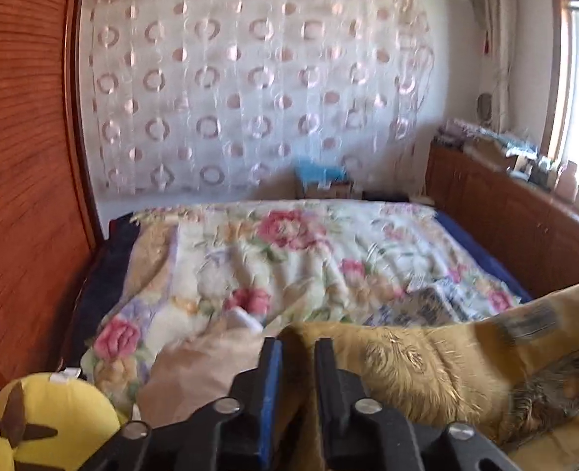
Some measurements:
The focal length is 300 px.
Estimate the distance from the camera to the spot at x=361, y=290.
0.804 metres
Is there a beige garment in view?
Yep
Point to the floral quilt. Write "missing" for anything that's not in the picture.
x=303, y=258
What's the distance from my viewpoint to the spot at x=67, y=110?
0.704 metres
